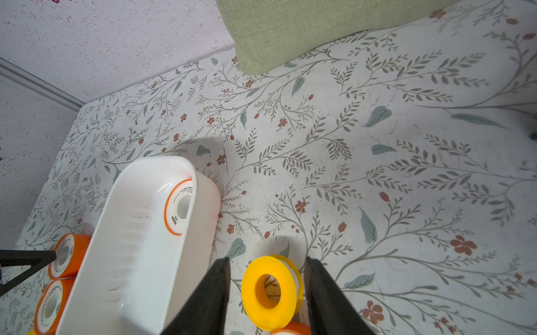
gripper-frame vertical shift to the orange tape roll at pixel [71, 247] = 19 cm down
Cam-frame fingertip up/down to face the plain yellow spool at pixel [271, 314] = down
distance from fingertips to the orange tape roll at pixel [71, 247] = 44 cm
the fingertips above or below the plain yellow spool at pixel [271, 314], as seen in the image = above
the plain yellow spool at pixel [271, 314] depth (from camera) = 17 cm
